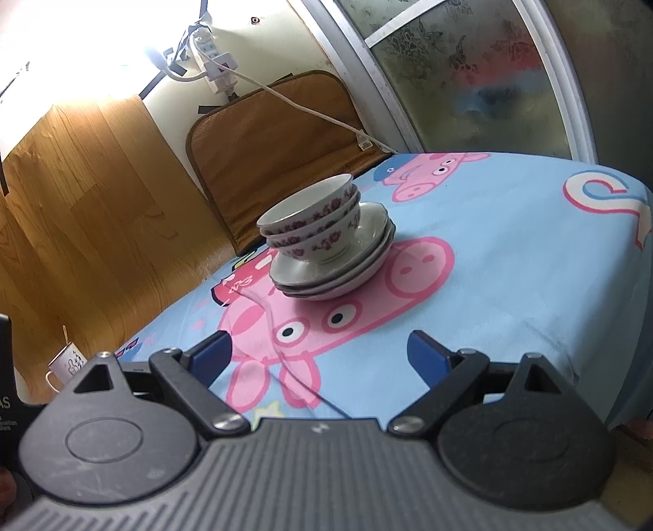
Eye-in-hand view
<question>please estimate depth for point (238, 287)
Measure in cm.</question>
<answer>38.2 centimeters.</answer>
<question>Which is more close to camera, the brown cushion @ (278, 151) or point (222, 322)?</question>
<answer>Point (222, 322).</answer>
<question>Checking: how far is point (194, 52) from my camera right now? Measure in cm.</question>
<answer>46.5 centimeters.</answer>
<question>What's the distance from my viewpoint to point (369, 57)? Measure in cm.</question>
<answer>53.8 centimeters.</answer>
